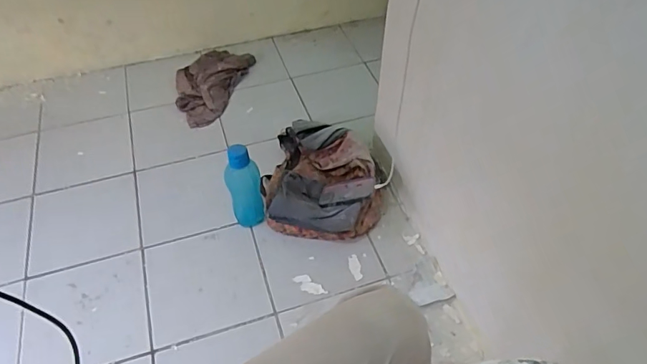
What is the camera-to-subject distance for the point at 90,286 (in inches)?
49.45

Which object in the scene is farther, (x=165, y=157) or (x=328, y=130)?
(x=165, y=157)

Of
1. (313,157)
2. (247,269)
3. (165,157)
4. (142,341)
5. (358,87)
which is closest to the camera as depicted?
(142,341)

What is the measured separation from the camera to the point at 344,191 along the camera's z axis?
52.31 inches

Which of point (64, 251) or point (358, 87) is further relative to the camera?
point (358, 87)

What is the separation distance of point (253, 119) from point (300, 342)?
126.7 centimetres

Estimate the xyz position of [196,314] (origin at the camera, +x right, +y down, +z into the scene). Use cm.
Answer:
(-32.8, 34.1, 120.1)

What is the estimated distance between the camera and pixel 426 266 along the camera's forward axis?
1.30 metres

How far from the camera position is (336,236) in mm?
1283

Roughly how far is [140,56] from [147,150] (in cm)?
60.4

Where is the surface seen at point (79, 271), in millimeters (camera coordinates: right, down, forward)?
(-669, 246, 1276)

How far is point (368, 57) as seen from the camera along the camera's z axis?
1912 mm

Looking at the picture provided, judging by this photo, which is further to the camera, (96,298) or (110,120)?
(110,120)

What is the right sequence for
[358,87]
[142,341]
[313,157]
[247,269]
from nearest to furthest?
[142,341] → [247,269] → [313,157] → [358,87]

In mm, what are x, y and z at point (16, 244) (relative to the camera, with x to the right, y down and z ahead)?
(-930, 190, 1407)

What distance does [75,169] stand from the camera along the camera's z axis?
1.55 metres

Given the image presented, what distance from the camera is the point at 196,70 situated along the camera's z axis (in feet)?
6.05

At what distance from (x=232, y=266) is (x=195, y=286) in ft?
0.37

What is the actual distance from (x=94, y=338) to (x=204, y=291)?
0.29 meters

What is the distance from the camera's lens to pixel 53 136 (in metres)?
1.68

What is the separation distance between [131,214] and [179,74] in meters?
0.62

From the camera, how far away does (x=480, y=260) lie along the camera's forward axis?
3.990ft

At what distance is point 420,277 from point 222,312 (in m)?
0.53
